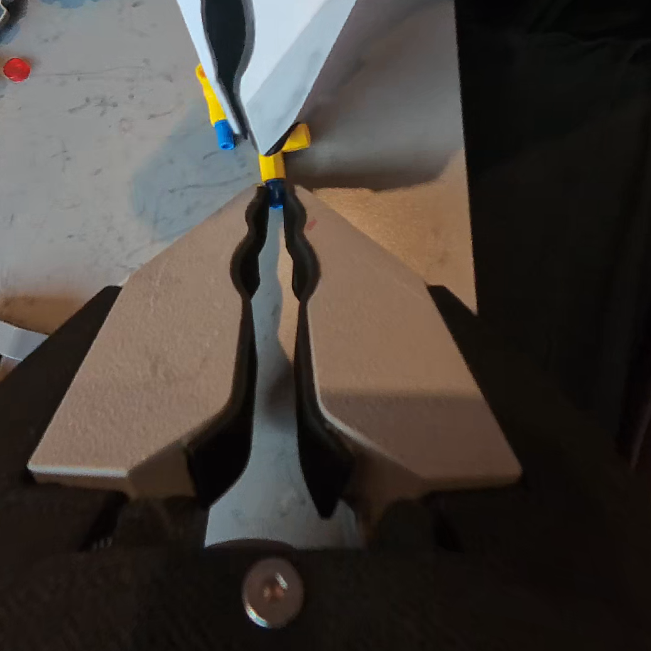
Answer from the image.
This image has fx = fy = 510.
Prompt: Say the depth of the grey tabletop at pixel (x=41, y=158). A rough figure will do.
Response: 15 centimetres

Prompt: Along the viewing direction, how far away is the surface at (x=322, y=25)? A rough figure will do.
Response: 9 centimetres

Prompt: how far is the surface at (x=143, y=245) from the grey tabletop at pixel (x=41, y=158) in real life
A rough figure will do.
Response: 5 centimetres

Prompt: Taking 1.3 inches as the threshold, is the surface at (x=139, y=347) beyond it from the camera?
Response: Yep

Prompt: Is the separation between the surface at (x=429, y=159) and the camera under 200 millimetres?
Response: Yep

